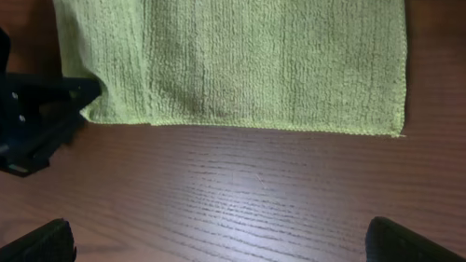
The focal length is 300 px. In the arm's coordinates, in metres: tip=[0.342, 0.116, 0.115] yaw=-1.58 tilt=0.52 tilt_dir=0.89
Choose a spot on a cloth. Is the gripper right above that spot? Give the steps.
Cloth: at (260, 46)
Going straight down, the gripper lands at: (290, 162)
Offset right in the image ≈ -0.023 m
Offset up in the image ≈ 0.080 m
Image right, in the arm's axes = (cos(yaw), sin(yaw)) = (cos(-1.58), sin(-1.58)) = (-0.009, -1.000)
Image up, in the arm's axes = (-sin(yaw), cos(yaw)) = (1.000, -0.009)
Move = offset right × image right + offset up × image up = -0.023 × (-0.009, -1.000) + 0.080 × (1.000, -0.009) = (0.080, 0.022) m
New position = tip + move = (0.342, 0.116) + (0.080, 0.022) = (0.422, 0.138) m
Length of the move = √(0.080² + 0.022²) = 0.083 m
Lined up (within 0.02 m)? 0.083 ≥ 0.02, so no
